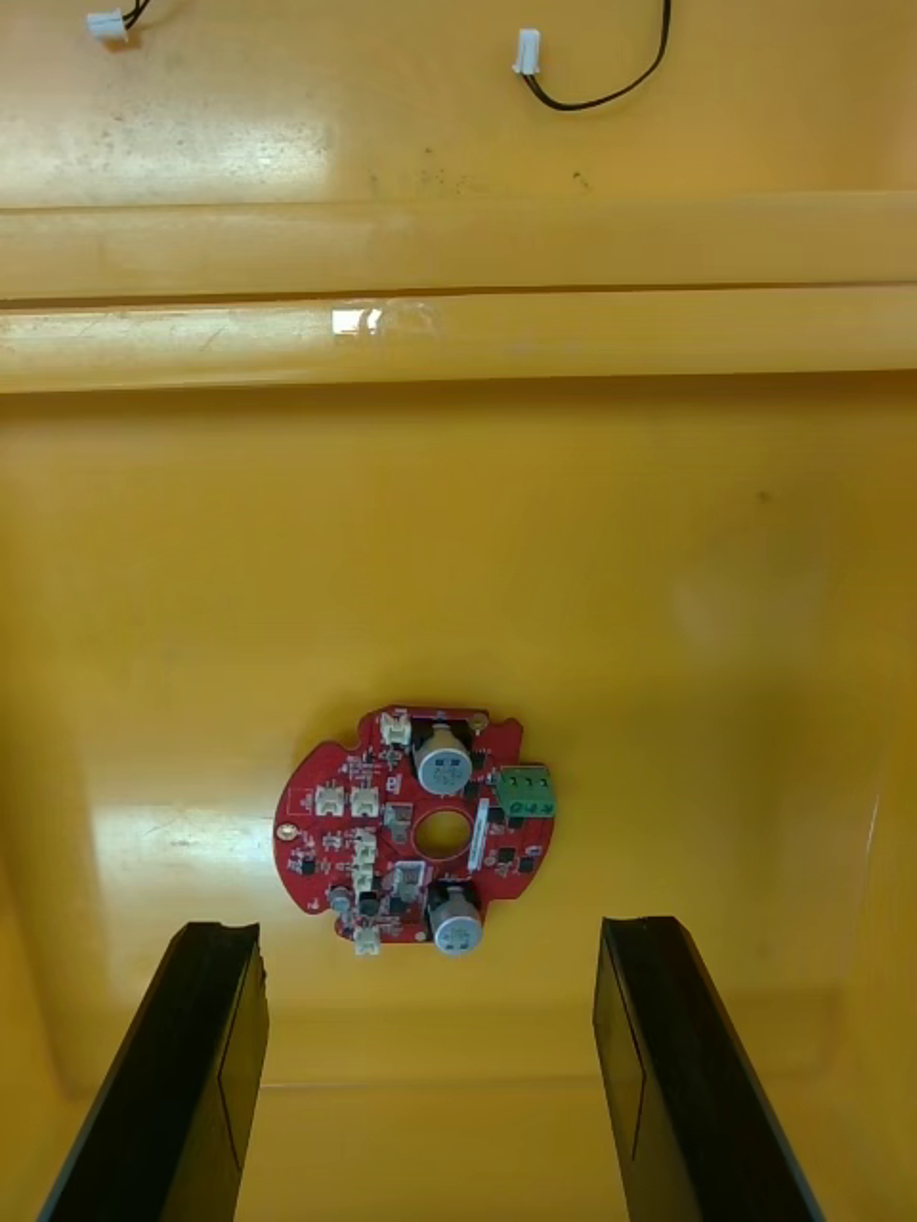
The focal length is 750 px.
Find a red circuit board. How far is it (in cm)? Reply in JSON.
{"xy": [325, 821], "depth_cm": 23.1}
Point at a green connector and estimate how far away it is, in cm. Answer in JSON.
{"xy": [530, 791], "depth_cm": 23.6}
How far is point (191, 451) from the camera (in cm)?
21.0
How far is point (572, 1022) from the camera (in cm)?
28.3
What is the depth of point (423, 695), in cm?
23.6
